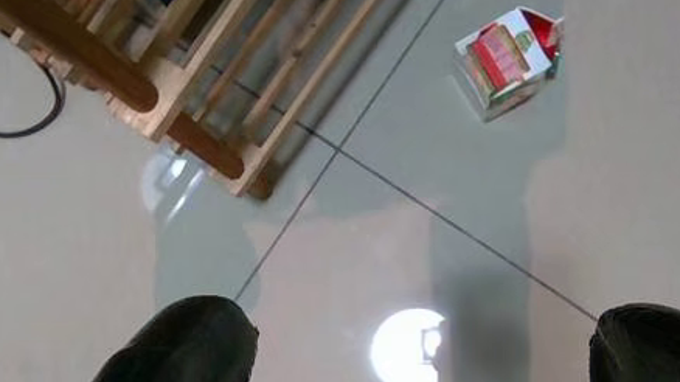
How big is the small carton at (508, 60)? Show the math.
Actual size ≈ 11.6 cm
Edges: (462, 89), (563, 27)
Apparent size = √((563 − 462)² + (89 − 27)²) = 119 px
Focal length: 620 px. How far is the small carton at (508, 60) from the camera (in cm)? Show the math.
Distance = focal length × actual size ÷ apparent size = 620 × 11.6 ÷ 119 = 60.4 cm
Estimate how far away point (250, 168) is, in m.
0.621
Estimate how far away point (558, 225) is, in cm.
66.4
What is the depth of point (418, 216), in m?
0.686
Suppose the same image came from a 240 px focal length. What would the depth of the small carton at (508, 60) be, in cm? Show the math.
Distance = focal length × actual size ÷ apparent size = 240 × 11.6 ÷ 119 = 23.4 cm
